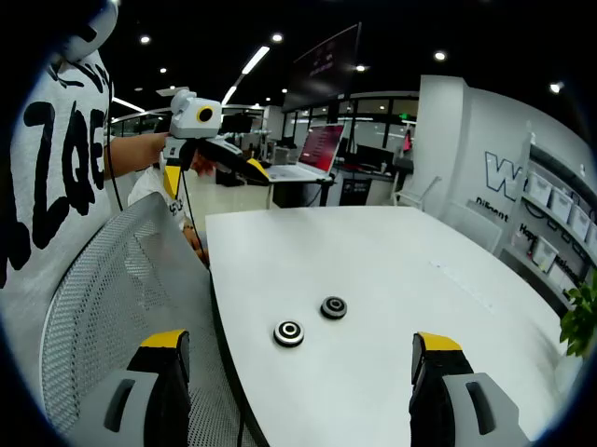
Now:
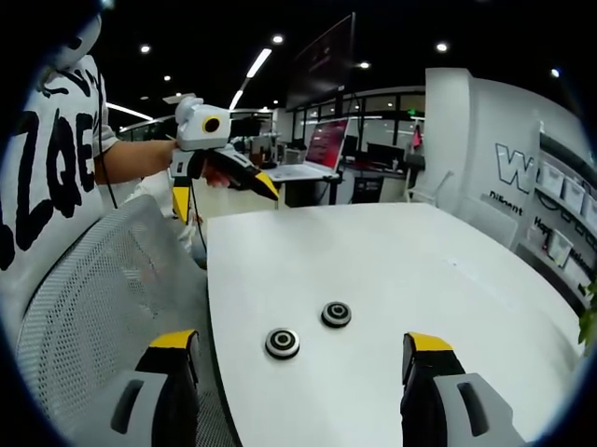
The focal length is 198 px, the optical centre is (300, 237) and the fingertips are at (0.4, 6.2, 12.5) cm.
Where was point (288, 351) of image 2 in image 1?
[294, 340]
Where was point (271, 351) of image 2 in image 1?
[279, 339]
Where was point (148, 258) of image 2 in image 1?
[159, 256]
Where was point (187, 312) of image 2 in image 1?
[196, 306]
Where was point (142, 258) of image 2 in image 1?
[154, 256]
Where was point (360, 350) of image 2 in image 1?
[356, 340]
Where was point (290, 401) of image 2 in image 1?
[298, 385]
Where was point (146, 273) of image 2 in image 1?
[158, 270]
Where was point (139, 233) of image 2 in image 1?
[150, 231]
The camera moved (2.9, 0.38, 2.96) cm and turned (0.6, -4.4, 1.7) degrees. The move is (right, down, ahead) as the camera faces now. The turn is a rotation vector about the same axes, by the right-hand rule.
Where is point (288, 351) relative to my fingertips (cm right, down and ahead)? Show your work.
Match in image 1: (294, 340)
Lens distortion: too large to triangulate
Depth by eye ≈ 20.7 cm
Right of the camera ≈ -1.5 cm
Down from the camera ≈ 13.5 cm
Offset = (right, down, depth) - fingertips = (-1.5, 13.5, 20.7) - (0.4, 6.2, 12.5) = (-1.9, 7.3, 8.2) cm
Between the fingers? no
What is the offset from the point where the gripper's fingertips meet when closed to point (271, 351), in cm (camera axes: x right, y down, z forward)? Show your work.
Match in image 1: (279, 339)
Lens distortion: too large to triangulate
Depth by eye ≈ 20.5 cm
Right of the camera ≈ -3.4 cm
Down from the camera ≈ 13.5 cm
Offset = (right, down, depth) - fingertips = (-3.4, 13.5, 20.5) - (0.4, 6.2, 12.5) = (-3.8, 7.3, 8.0) cm
Between the fingers? no
